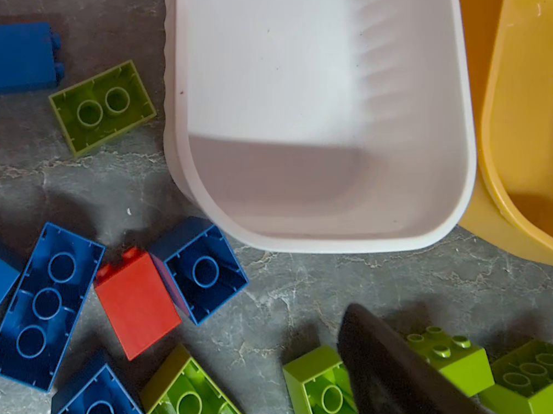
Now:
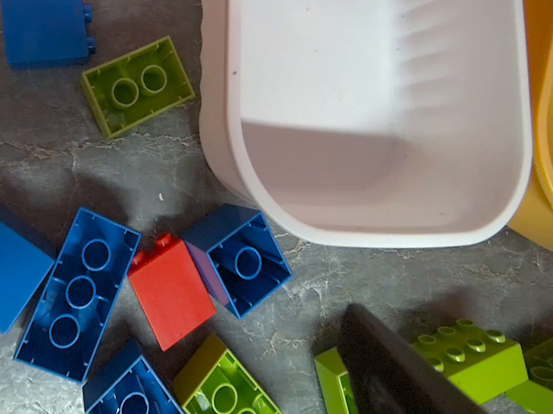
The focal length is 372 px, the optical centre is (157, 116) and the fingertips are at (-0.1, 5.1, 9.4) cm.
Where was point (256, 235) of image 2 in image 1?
[214, 245]
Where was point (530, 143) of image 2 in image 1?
[474, 151]
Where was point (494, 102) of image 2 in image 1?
[441, 113]
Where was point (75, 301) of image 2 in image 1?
[42, 312]
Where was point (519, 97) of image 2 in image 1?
[462, 107]
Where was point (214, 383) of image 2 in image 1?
[179, 391]
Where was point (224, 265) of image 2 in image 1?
[183, 274]
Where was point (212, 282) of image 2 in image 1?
[175, 291]
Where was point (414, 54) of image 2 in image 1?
[372, 69]
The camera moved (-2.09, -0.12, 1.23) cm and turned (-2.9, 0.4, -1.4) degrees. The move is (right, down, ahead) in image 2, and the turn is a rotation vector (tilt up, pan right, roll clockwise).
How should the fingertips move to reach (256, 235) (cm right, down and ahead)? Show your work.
Match in image 1: (214, 245)
Lens distortion: small
Corrected for the turn = (214, 245) rotated by (2.9, -0.4, 1.4) degrees = (208, 225)
Parallax in x = 208 − 256 = -48 px
Pixels from centre = 208 − 157 = 51 px
Depth = (focal length × move right − pixels from centre × move ahead) / parallax = (372 × (-2.09) − 51 × 1.23) / (-48) = (-777.48 − 62.73) / (-48) = -840.21 / (-48) = 17.5 cm
Right of the camera ≈ 4.7 cm
Down from the camera ≈ 5.3 cm
Offset = (right, down, depth) − fingertips = (4.7, 5.3, 17.5) − (-0.1, 5.1, 9.4) = (4.8, 0.2, 8.1) cm
Between the fingers? no
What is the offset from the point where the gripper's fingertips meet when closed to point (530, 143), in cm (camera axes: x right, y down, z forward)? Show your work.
Match in image 1: (474, 151)
Lens distortion: small
Corrected for the turn = (474, 151) rotated by (2.9, -0.4, 1.4) degrees = (468, 140)
Parallax in x = 468 − 530 = -62 px
Pixels from centre = 468 − 157 = 311 px
Depth = (focal length × move right − pixels from centre × move ahead) / parallax = (372 × (-2.09) − 311 × 1.23) / (-62) = (-777.48 − 382.53) / (-62) = -1160.01 / (-62) = 18.7 cm
Right of the camera ≈ 18.9 cm
Down from the camera ≈ 1.3 cm
Offset = (right, down, depth) − fingertips = (18.9, 1.3, 18.7) − (-0.1, 5.1, 9.4) = (19.0, -3.8, 9.3) cm
Between the fingers? no
